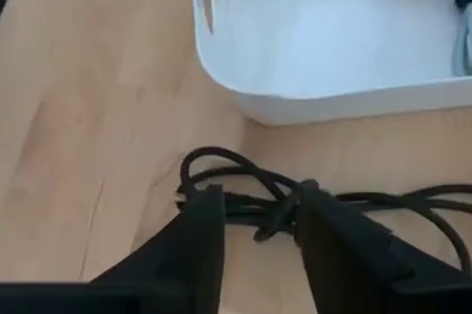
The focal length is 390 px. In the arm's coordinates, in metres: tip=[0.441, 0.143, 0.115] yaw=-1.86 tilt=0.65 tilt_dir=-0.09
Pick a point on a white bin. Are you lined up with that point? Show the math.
White bin: pixel (326, 49)
Where the gripper would land if lowered straight down: (277, 219)
Offset right in the image ≈ 0.033 m
Offset up in the image ≈ 0.104 m
Image right, in the arm's axes = (cos(yaw), sin(yaw)) = (cos(-1.86), sin(-1.86)) = (-0.285, -0.958)
Image up, in the arm's axes = (-sin(yaw), cos(yaw)) = (0.958, -0.285)
Move = offset right · image right + offset up · image up = 0.033 · (-0.285, -0.958) + 0.104 · (0.958, -0.285) = (0.090, -0.061) m
New position = tip + move = (0.441, 0.143) + (0.090, -0.061) = (0.531, 0.082) m
Length of the move = √(0.090² + (-0.061)²) = 0.109 m
Lined up (within 0.02 m)? 0.109 ≥ 0.02, so no
